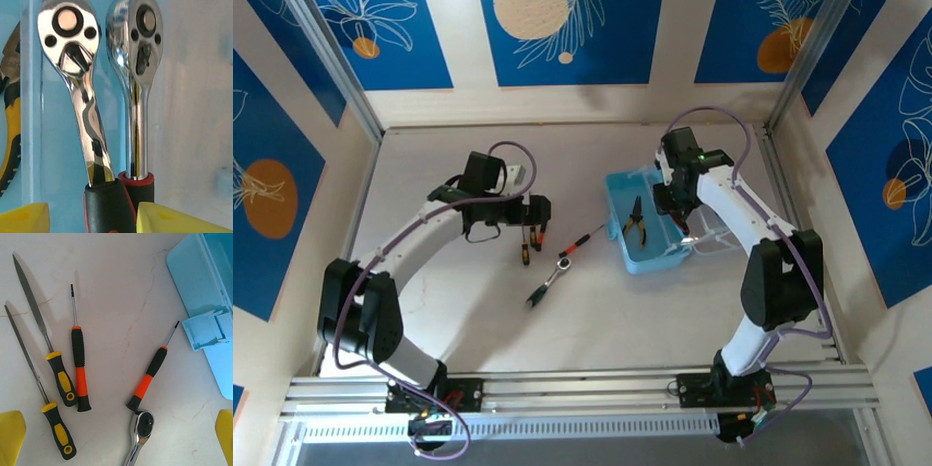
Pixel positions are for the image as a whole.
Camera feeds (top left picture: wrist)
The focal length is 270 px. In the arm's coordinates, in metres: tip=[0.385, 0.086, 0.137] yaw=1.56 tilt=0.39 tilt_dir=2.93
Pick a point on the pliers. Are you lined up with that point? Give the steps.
Pliers: pixel (11, 128)
Where the gripper would land: (89, 190)
Offset right in the picture ~ -0.051 m
Offset up in the picture ~ 0.019 m
Picture right, in the arm's axes = (cos(yaw), sin(yaw)) = (cos(1.56), sin(1.56)) = (0.011, 1.000)
Picture up, in the arm's axes = (-sin(yaw), cos(yaw)) = (-1.000, 0.011)
Move = offset right * picture right + offset up * picture up = -0.051 * (0.011, 1.000) + 0.019 * (-1.000, 0.011) = (-0.020, -0.051) m
Goal = tip + move = (0.385, 0.086) + (-0.020, -0.051) = (0.365, 0.035) m
Distance to move = sqrt((-0.020)**2 + (-0.051)**2) = 0.055 m
Lined up (within 0.02 m)? 0.055 >= 0.02, so no
